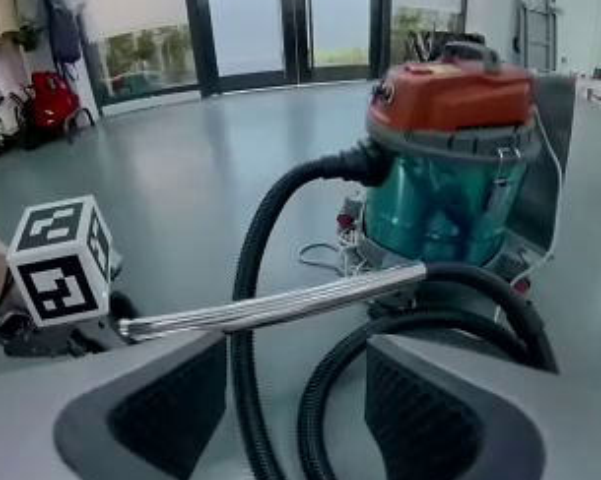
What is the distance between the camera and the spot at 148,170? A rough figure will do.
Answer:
124 cm.
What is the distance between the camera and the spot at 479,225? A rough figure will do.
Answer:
48 cm.
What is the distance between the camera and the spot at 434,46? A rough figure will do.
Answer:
209 cm.
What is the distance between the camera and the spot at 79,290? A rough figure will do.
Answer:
21 cm.
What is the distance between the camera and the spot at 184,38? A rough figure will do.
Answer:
203 cm.
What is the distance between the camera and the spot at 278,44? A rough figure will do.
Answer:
226 cm.
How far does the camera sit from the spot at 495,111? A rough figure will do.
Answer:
It's 38 cm away.
